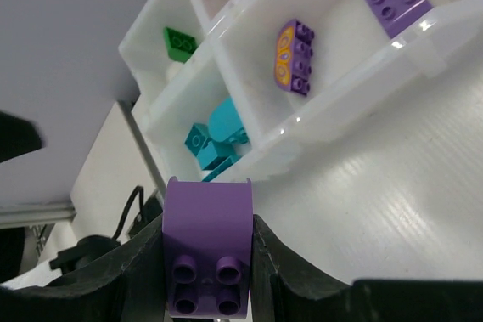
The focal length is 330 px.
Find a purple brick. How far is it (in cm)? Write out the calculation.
Pixel: (295, 36)
Endpoints: (291, 91), (297, 20)
Size in pixels = √((297 − 291)² + (91 − 20)²) = 71 px
Physical size ≈ 6.2 cm
Distance from the camera = focal length × physical size / size in pixels = 330 × 6.2 / 71 = 28.8 cm
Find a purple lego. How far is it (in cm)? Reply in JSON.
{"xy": [207, 215], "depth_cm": 11.5}
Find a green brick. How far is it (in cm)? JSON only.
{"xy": [180, 44], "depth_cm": 41.3}
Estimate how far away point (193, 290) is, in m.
0.124
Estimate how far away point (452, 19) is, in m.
0.179
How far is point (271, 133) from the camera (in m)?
0.252
